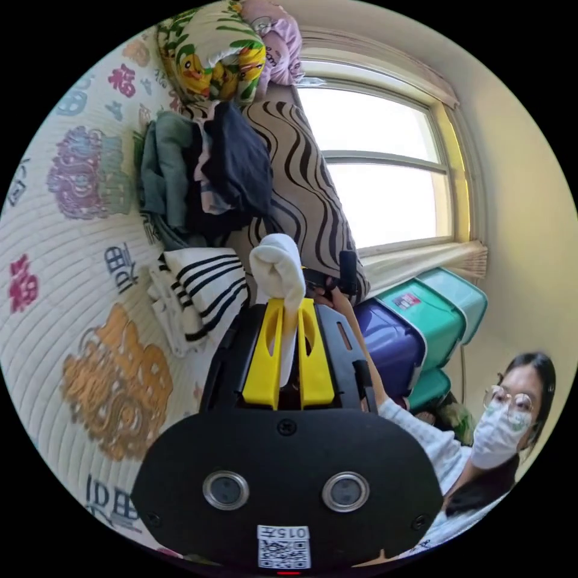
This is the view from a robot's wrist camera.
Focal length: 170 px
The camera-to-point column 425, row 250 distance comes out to 0.936 m.
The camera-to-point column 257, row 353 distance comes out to 0.079 m.
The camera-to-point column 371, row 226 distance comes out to 1.097 m.
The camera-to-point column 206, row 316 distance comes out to 0.216 m.
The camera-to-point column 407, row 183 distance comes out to 0.962 m.
